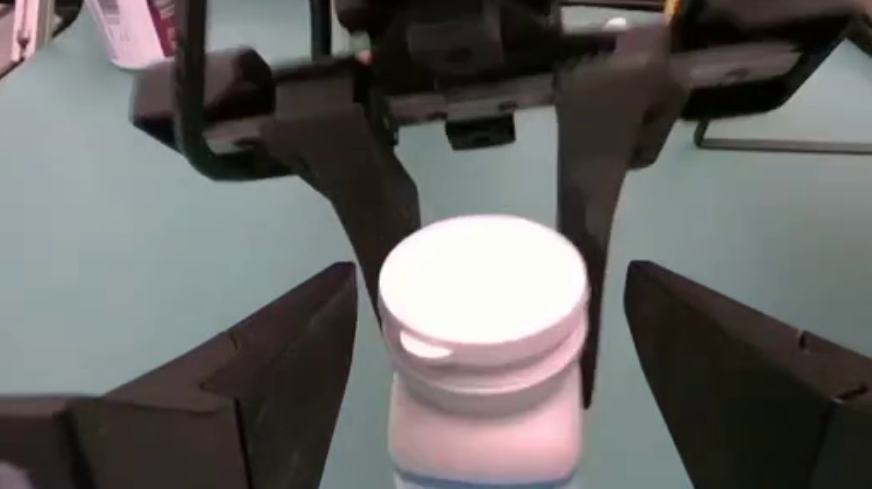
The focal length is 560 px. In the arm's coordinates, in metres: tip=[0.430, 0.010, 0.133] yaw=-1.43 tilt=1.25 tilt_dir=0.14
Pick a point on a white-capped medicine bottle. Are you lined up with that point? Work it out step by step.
White-capped medicine bottle: at (486, 272)
Where the gripper would land, going straight down: (489, 283)
Gap right in the picture: about -0.002 m
Gap up in the picture: about -0.007 m
Picture right, in the arm's axes = (cos(yaw), sin(yaw)) = (cos(-1.43), sin(-1.43)) = (0.140, -0.990)
Picture up, in the arm's axes = (-sin(yaw), cos(yaw)) = (0.990, 0.140)
Move = gap right * picture right + gap up * picture up = -0.002 * (0.140, -0.990) + (-0.007) * (0.990, 0.140) = (-0.007, 0.001) m
Target = tip + move = (0.430, 0.010) + (-0.007, 0.001) = (0.423, 0.011) m
Length of the move = sqrt((-0.007)^2 + 0.001^2) = 0.007 m
Lined up (within 0.02 m)? 0.007 < 0.02, so yes
